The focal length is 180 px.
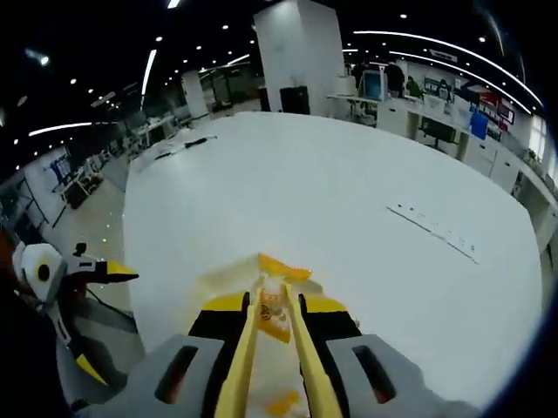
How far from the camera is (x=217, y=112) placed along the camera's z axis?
4.841 metres

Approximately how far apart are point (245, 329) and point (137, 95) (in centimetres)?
625.2

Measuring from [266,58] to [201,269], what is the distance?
342.8cm

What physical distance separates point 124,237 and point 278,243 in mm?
484

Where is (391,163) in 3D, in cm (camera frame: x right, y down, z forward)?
(39.8, -17.0, 52.3)

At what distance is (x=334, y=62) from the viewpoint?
7.068ft

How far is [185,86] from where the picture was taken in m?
3.994

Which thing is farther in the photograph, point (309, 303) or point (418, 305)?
point (418, 305)

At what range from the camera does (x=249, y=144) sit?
31.05 inches

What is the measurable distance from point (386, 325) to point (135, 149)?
20.468 feet

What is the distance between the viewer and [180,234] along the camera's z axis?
0.405 m

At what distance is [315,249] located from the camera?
32.6 centimetres

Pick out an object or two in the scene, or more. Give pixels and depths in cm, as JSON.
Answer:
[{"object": "yellow packet", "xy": [281, 268], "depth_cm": 27.7}]

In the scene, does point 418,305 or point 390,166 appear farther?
point 390,166

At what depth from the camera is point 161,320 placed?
243 mm

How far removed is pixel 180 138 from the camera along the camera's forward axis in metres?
1.141

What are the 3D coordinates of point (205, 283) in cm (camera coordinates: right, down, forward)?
(-11.5, 11.6, 27.3)

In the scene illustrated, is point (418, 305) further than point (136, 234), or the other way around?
point (136, 234)
